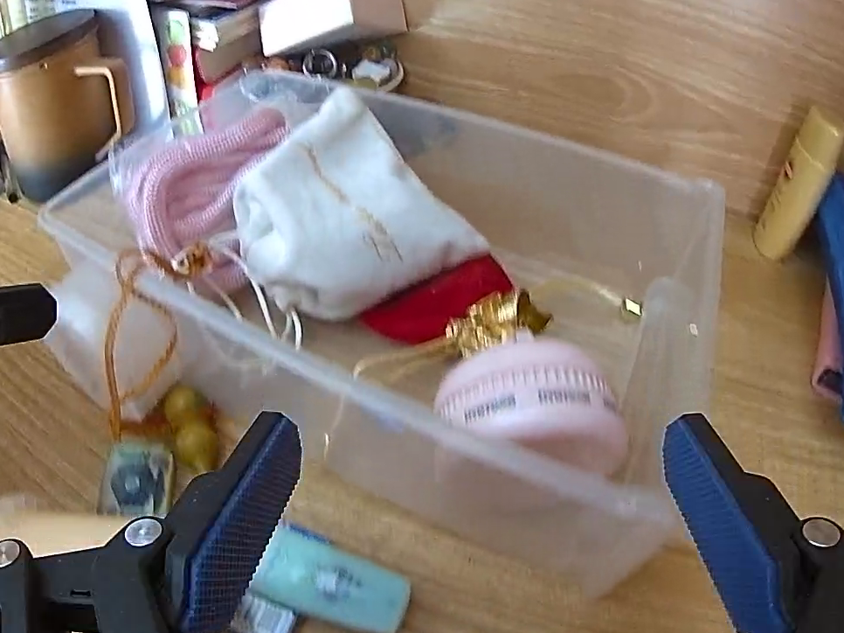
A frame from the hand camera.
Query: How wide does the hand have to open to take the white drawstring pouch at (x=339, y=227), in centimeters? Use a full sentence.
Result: From the image, the width of the white drawstring pouch at (x=339, y=227) is estimated at 8.4 cm.
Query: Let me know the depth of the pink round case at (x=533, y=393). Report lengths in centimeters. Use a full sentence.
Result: From the viewpoint of this photo, the pink round case at (x=533, y=393) is 14.7 cm away.
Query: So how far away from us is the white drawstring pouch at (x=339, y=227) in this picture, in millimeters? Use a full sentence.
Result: Measured from the camera, the white drawstring pouch at (x=339, y=227) is 213 mm away.
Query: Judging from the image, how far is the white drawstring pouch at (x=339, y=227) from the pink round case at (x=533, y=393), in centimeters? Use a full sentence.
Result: As the crow flies, the white drawstring pouch at (x=339, y=227) to the pink round case at (x=533, y=393) is 11.1 cm.
